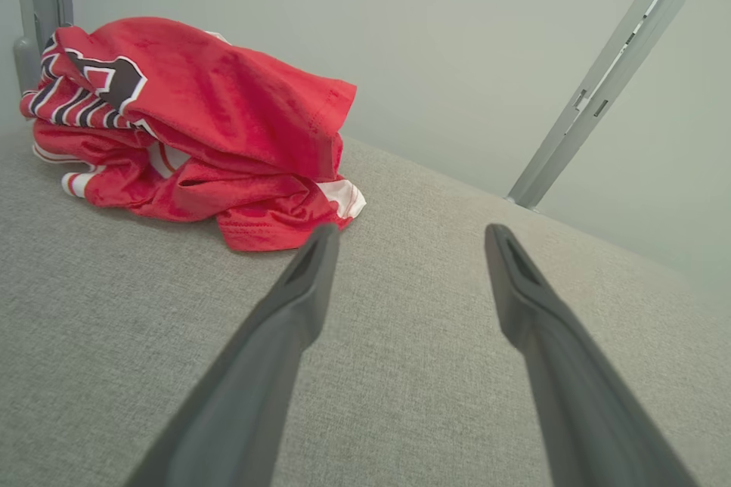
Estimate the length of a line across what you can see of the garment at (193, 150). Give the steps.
Physical size ≈ 12.1 cm
Endpoints: (171, 220), (227, 44)
Apparent size = √((227 - 171)² + (220 - 44)²) = 185 px
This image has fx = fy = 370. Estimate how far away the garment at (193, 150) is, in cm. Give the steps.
Depth = focal length × physical size / apparent size = 370 × 12.1 / 185 = 24.2 cm
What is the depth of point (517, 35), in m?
0.64
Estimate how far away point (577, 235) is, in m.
0.49
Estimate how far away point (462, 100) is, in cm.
71.2
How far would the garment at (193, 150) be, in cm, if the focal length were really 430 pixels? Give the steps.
Depth = focal length × physical size / apparent size = 430 × 12.1 / 185 = 28.1 cm
